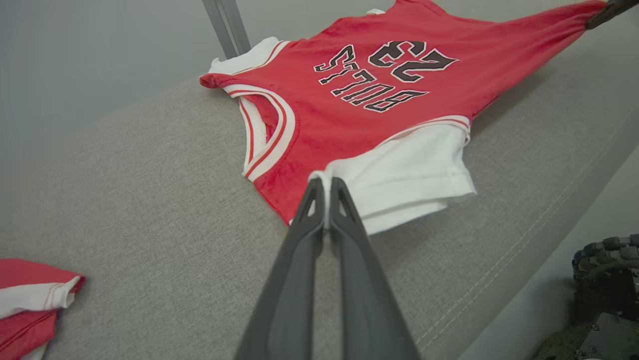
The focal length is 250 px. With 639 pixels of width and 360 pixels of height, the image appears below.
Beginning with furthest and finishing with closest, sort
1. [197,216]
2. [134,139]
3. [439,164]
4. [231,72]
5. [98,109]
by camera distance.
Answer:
[98,109], [231,72], [134,139], [197,216], [439,164]

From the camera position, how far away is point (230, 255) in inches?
7.79

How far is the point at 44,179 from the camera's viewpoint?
29.3cm

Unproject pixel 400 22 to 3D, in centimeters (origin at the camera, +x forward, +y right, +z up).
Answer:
(40.2, 13.6, 24.9)

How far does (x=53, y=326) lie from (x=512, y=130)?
0.437 metres

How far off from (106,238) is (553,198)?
0.405 meters

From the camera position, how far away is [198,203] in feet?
0.753

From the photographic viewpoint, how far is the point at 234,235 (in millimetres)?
207

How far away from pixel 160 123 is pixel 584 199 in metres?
0.479

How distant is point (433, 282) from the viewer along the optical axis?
0.179 metres

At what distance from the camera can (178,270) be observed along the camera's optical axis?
0.637 ft

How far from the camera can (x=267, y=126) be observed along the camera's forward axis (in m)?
0.276

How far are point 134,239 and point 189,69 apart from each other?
618 mm

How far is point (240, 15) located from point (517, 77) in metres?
0.682

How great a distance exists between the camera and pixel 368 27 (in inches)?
15.84

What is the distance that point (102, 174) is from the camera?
10.81 inches

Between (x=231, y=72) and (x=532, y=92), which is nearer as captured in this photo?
(x=532, y=92)

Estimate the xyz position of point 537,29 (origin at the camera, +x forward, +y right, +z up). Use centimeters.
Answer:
(30.4, 28.7, 18.6)

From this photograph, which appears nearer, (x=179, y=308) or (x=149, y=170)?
(x=179, y=308)

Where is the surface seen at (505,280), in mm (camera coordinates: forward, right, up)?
(180, 142, -83)

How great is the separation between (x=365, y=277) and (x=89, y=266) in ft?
0.853

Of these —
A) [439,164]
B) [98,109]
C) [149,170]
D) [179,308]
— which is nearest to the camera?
[439,164]
